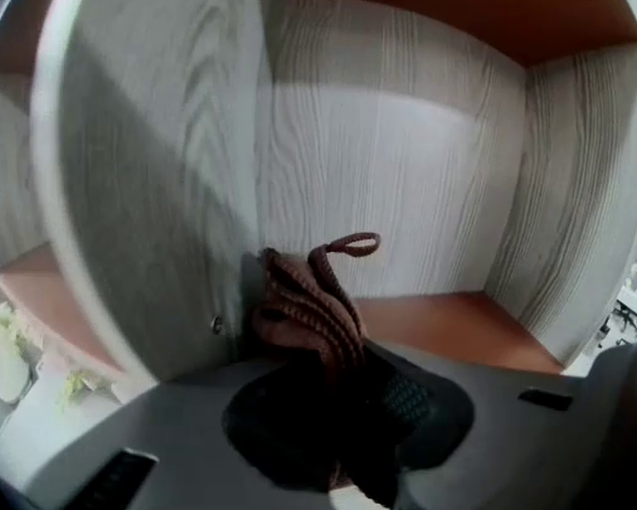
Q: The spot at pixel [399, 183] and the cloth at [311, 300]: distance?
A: 4.5 inches
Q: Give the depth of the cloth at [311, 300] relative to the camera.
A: 3.8 inches
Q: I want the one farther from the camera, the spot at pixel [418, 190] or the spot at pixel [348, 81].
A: the spot at pixel [418, 190]
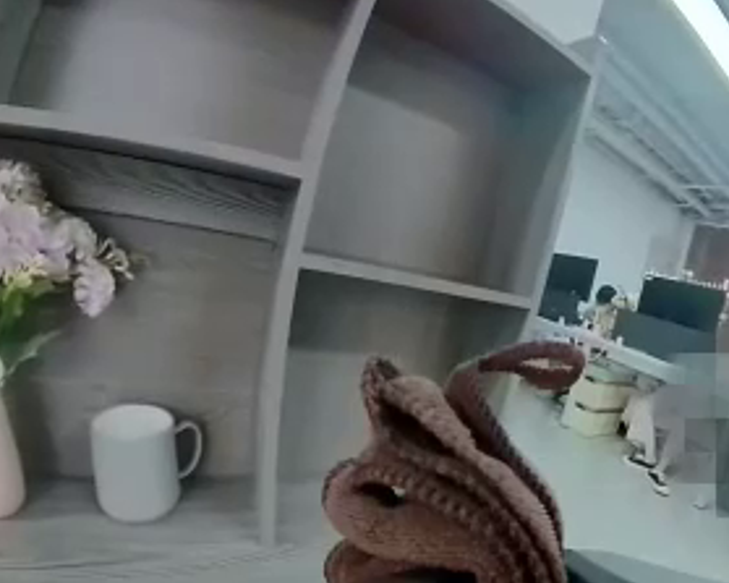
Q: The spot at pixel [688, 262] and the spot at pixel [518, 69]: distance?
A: 201.9 inches
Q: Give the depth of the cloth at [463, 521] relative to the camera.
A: 3.1 inches
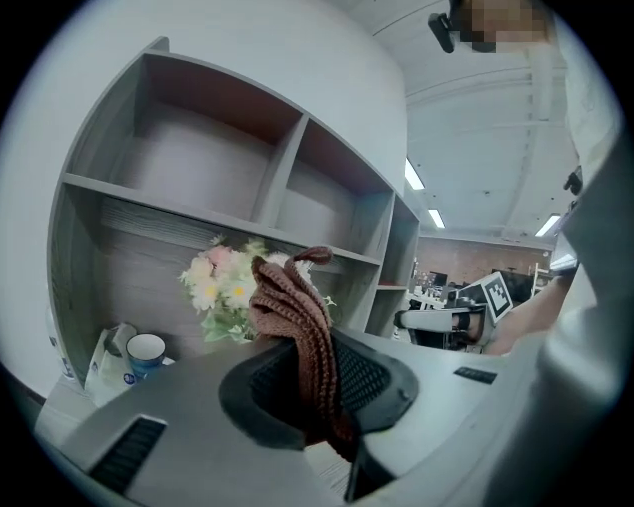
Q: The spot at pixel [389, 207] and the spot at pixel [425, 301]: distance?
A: 95.5 inches
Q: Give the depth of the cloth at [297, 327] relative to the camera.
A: 3.5 inches
